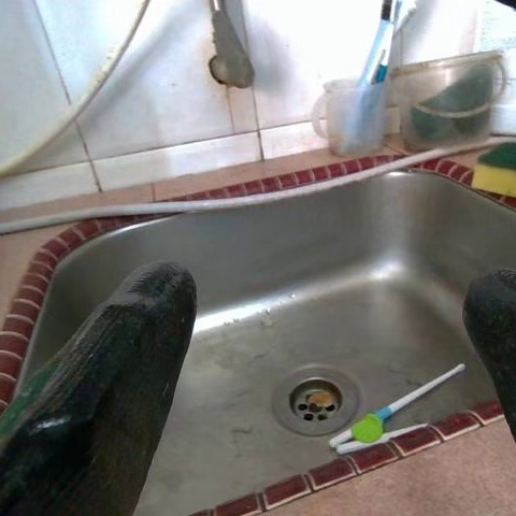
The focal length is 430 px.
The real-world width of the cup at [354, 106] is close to 0.088 m.
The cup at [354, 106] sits 0.481 m from the camera.
